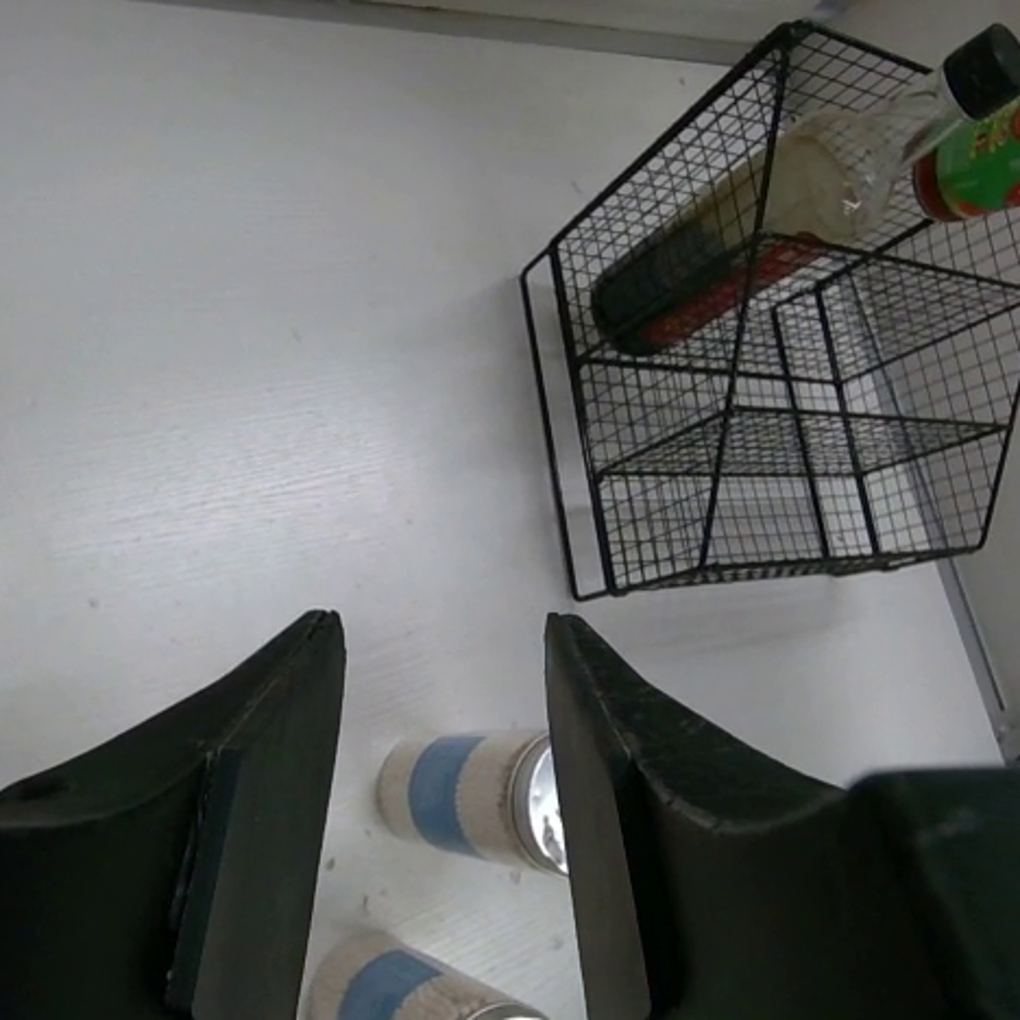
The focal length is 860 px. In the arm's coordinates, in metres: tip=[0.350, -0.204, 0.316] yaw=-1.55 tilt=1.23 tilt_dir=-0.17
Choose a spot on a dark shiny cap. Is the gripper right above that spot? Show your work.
Dark shiny cap: at (986, 70)
Where the gripper would land: (168, 735)
Offset right in the image ≈ 0.249 m
Offset up in the image ≈ 0.252 m
Image right, in the arm's axes = (cos(yaw), sin(yaw)) = (cos(-1.55), sin(-1.55)) = (0.021, -1.000)
Image up, in the arm's axes = (-sin(yaw), cos(yaw)) = (1.000, 0.021)
Move = offset right · image right + offset up · image up = 0.249 · (0.021, -1.000) + 0.252 · (1.000, 0.021) = (0.257, -0.244) m
New position = tip + move = (0.350, -0.204) + (0.257, -0.244) = (0.607, -0.448) m
Distance to move = √(0.257² + (-0.244)²) = 0.354 m
Lined up (within 0.02 m)? 0.354 ≥ 0.02, so no
